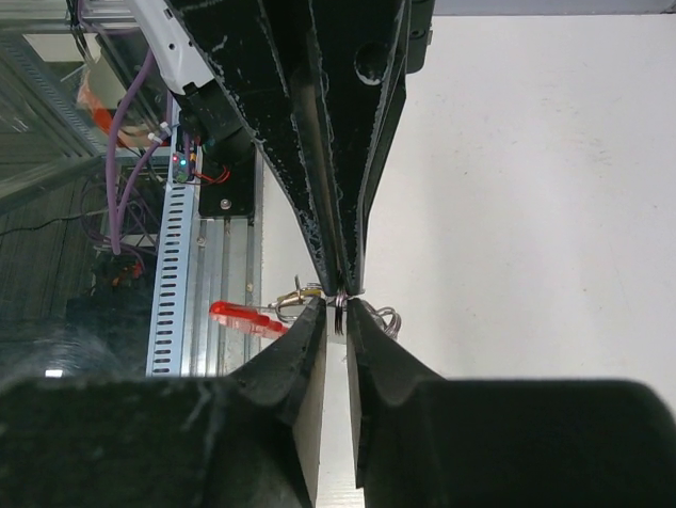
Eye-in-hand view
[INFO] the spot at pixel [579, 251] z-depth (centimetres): 52.4
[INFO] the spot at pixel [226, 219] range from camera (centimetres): 53.0
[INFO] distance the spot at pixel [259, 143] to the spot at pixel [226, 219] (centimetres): 43.8
